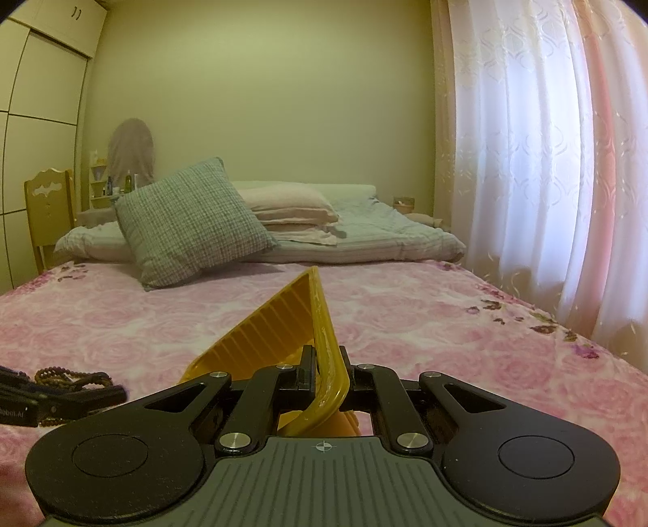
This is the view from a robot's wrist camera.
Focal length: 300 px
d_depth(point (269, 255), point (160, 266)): 237 mm.
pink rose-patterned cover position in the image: (405, 316)
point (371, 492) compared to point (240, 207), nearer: Point (371, 492).
